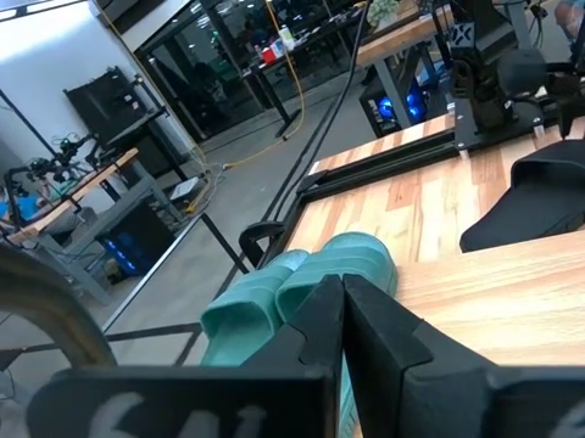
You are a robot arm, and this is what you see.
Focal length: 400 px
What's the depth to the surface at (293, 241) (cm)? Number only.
70.2
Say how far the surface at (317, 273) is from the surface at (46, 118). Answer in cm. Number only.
455.1
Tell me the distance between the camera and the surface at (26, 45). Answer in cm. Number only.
406.6
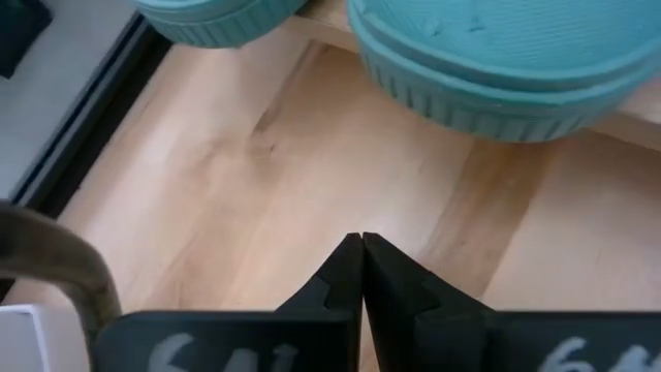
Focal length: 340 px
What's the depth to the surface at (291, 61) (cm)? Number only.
18.3
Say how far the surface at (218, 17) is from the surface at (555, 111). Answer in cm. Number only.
10.0
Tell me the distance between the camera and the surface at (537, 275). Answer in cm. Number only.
12.0
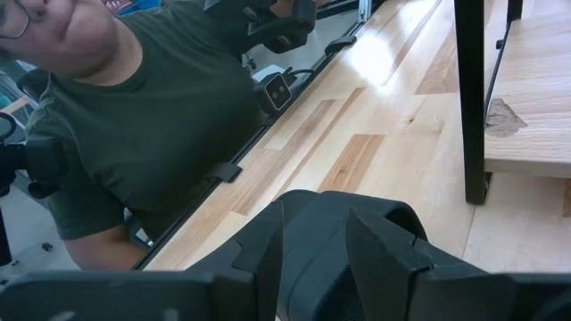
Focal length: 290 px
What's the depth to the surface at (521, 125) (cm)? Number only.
18.2
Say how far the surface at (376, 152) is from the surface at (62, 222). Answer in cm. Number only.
40.1
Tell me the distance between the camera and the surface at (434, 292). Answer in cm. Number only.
5.2
